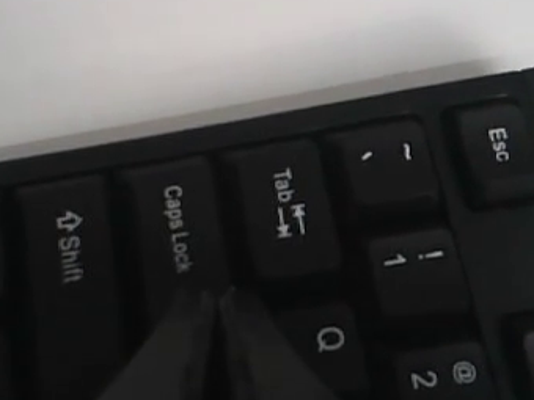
Seen from the hand camera, aiming at the key @ (292, 242) calls for a shift up.
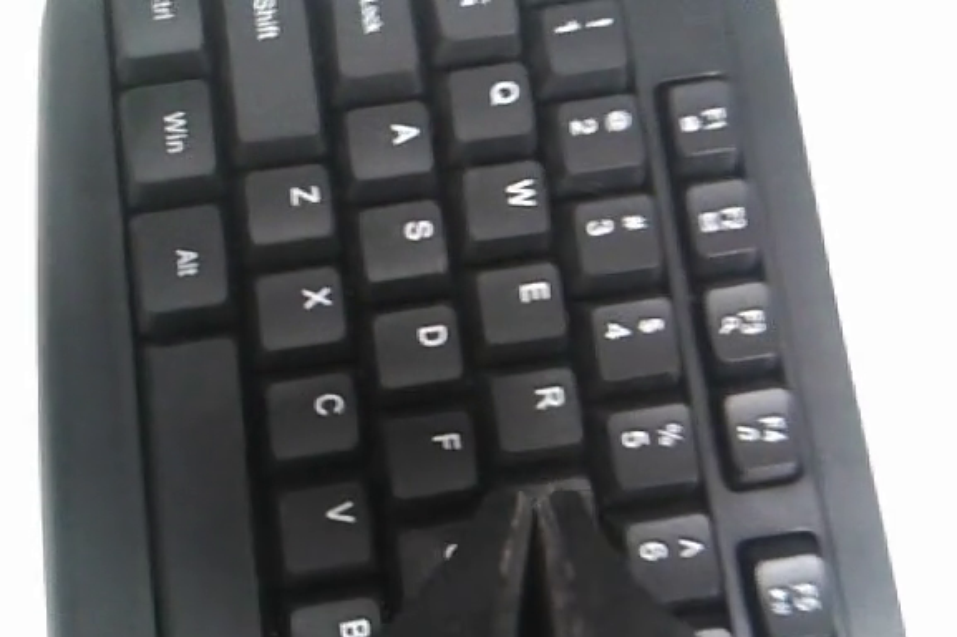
Seen from the hand camera, aiming at the keyboard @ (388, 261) calls for a shift up.
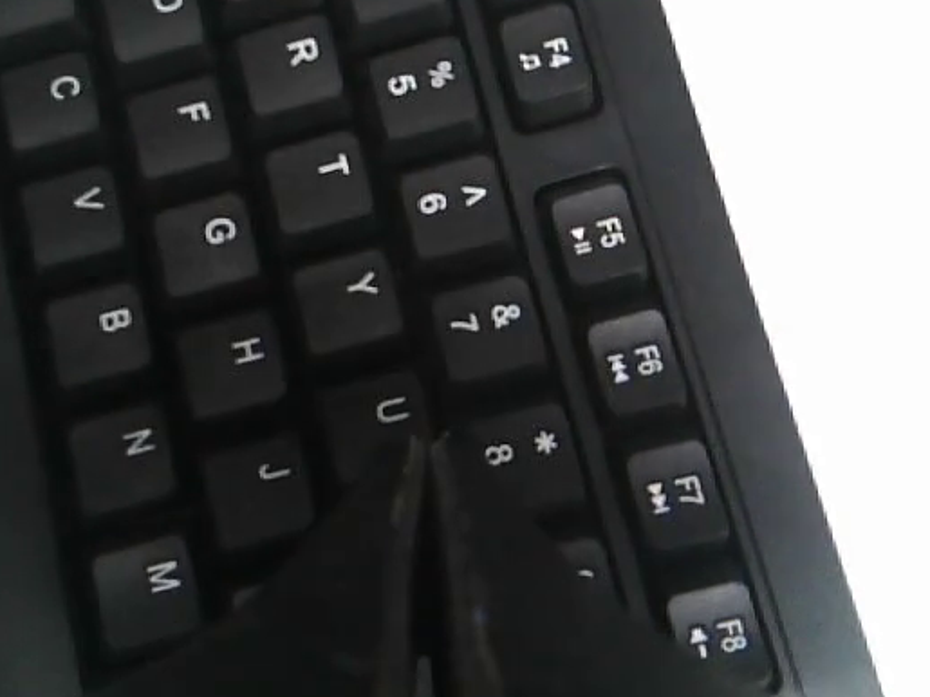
Seen from the hand camera, aiming at the keyboard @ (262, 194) calls for a shift up.
